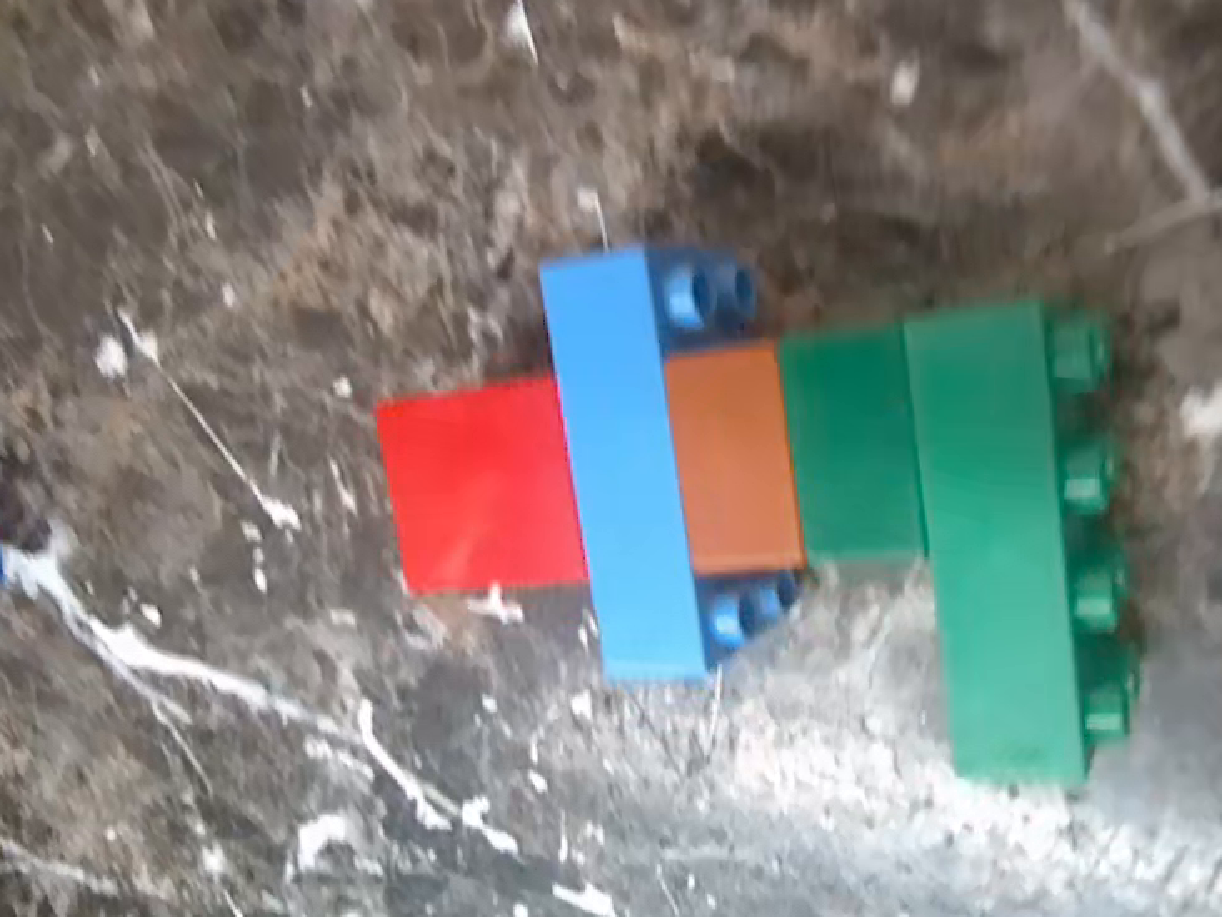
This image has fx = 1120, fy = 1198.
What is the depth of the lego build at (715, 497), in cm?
18.6
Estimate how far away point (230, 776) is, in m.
0.276
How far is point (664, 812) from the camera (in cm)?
22.8
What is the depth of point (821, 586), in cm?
20.5
